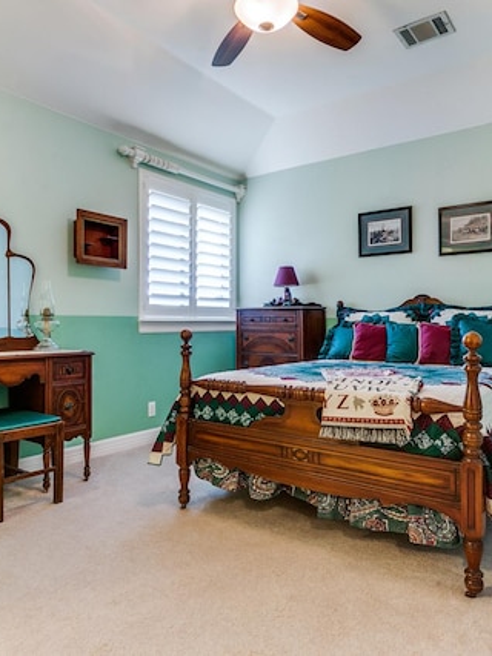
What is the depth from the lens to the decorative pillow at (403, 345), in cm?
379.9
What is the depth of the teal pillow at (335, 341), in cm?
413.7
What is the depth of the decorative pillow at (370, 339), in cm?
388.9
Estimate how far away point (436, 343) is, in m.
3.632
